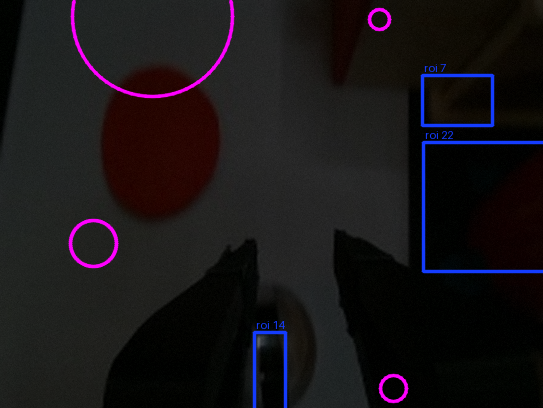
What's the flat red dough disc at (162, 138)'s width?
0.080m

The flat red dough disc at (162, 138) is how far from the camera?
0.258m

